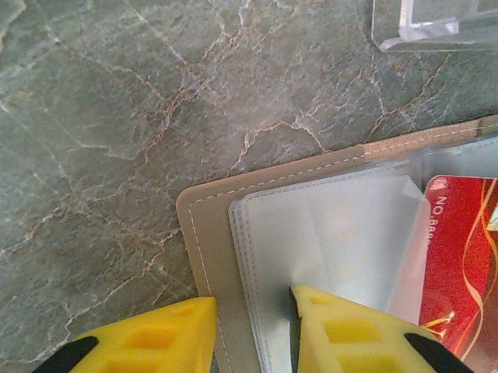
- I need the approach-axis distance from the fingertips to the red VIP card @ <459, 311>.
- 0.5 centimeters.
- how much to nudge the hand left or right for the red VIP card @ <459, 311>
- Right by 7.0 centimeters.
